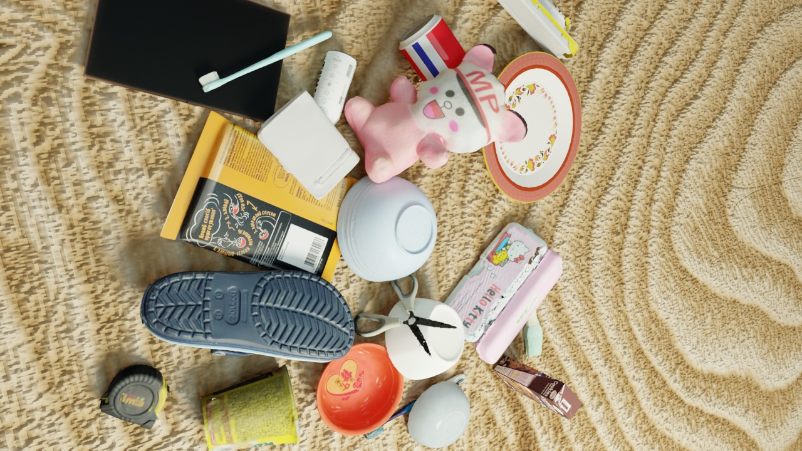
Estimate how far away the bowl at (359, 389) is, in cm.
80.0
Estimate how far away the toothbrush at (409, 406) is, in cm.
86.8
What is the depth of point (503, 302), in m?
0.853
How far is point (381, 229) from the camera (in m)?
0.734
